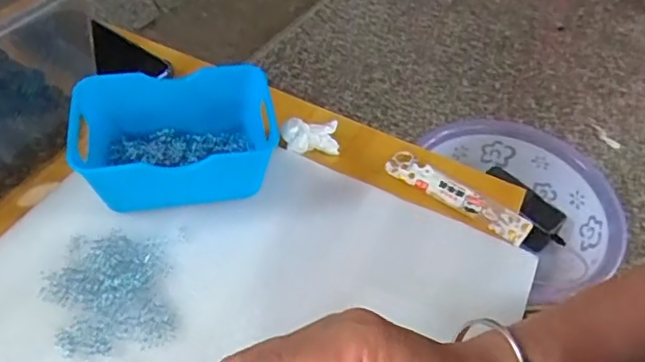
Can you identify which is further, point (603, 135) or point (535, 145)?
point (603, 135)

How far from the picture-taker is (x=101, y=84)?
45.0 cm

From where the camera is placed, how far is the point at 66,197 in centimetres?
44.9

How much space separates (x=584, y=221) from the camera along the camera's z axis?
0.806 m

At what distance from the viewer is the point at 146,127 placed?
486 mm

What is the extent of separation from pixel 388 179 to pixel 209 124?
16.6cm

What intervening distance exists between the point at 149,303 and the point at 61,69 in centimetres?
31.9

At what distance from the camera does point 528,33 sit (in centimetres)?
145.9

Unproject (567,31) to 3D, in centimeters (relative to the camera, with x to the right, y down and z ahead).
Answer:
(62.8, -38.4, 145.0)

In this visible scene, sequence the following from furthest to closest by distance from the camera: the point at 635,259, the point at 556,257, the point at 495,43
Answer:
1. the point at 495,43
2. the point at 635,259
3. the point at 556,257

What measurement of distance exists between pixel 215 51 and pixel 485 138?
923mm

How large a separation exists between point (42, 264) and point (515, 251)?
1.200 feet

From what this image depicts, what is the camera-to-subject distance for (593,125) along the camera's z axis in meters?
1.274

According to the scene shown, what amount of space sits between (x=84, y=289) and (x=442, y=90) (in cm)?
109.8

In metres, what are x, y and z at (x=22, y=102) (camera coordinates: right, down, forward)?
(-0.262, -0.069, 0.495)

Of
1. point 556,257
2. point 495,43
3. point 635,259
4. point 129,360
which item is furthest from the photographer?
point 495,43

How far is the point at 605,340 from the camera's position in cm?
29.4

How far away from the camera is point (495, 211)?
481mm

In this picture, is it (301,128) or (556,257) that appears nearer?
(301,128)

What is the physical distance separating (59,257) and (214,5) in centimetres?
117.0

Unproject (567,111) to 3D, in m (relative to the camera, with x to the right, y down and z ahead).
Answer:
(0.562, -0.159, 1.297)

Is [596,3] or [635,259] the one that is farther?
[596,3]

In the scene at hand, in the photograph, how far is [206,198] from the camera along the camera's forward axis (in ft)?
1.489
